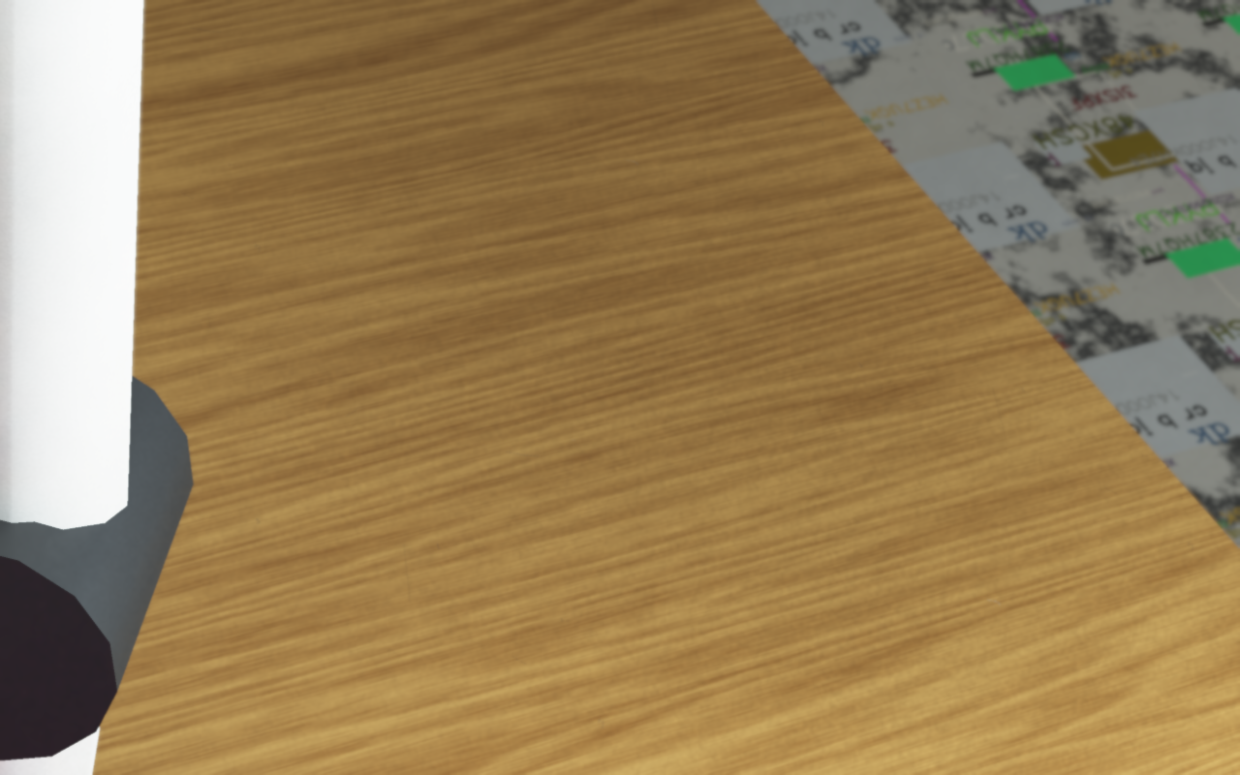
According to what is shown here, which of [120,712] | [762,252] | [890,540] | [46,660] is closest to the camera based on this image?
[46,660]

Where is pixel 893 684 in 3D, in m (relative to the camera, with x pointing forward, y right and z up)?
(1.231, 0.081, -0.088)

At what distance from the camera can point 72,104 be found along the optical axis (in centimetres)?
81.7

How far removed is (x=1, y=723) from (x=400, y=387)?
38.9 centimetres

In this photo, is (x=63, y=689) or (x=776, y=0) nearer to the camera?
(x=63, y=689)

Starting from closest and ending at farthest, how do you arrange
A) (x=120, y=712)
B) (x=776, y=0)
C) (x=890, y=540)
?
(x=120, y=712) < (x=890, y=540) < (x=776, y=0)

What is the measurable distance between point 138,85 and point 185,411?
43.1 centimetres

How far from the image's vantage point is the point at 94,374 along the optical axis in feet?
2.852

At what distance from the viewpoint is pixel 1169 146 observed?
2764 millimetres

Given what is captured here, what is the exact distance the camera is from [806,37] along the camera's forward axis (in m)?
2.775

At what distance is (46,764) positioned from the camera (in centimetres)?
94.1

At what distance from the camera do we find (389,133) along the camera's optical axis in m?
1.380

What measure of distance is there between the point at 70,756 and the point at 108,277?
0.142 metres

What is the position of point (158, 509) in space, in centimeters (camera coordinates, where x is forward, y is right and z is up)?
(92.2, -10.3, -2.7)

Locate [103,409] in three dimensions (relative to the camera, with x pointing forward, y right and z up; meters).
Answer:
(0.878, -0.110, -0.005)

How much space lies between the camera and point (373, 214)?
134.6 centimetres

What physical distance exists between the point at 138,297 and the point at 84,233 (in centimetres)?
45.3

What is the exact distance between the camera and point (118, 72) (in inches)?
32.38

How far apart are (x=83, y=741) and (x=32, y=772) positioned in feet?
0.048

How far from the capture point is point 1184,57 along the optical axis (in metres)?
2.844

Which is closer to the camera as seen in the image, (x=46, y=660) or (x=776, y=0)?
(x=46, y=660)

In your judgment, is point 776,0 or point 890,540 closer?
point 890,540

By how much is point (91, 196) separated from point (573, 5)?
2.069 ft
